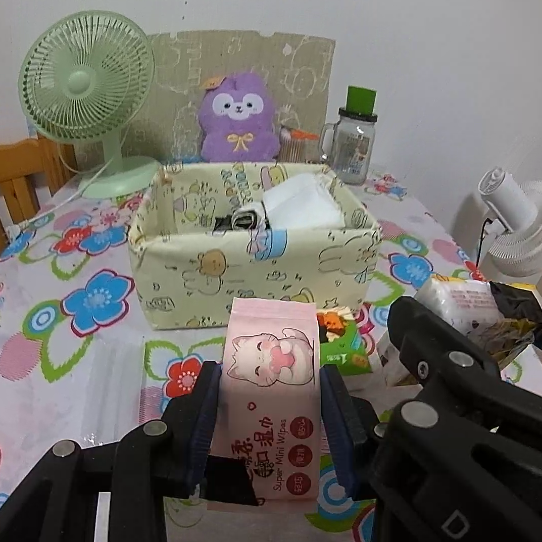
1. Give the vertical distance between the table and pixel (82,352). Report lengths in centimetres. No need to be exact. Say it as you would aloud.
zero centimetres
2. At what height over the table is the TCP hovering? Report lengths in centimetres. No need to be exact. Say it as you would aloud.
ten centimetres
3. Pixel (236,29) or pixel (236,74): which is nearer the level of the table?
pixel (236,74)
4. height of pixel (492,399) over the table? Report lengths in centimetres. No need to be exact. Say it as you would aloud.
sixteen centimetres
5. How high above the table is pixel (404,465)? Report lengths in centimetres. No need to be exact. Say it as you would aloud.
sixteen centimetres
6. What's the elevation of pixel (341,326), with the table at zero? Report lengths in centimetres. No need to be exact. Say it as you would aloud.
three centimetres
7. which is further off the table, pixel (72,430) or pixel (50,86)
pixel (50,86)
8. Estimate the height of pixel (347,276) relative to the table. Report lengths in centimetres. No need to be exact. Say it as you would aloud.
six centimetres
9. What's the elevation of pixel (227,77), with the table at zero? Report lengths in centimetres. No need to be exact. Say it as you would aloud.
eighteen centimetres
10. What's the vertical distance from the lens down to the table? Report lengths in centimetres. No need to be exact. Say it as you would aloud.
twenty-two centimetres
